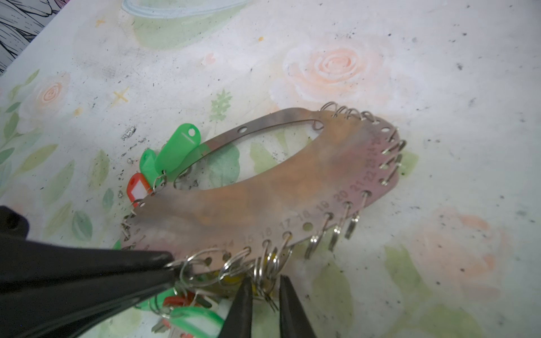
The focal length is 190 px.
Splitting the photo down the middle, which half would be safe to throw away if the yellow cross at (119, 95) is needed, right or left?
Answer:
Right.
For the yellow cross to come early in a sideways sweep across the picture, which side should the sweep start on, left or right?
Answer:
Left.
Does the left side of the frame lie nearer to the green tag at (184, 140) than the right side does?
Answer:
Yes.
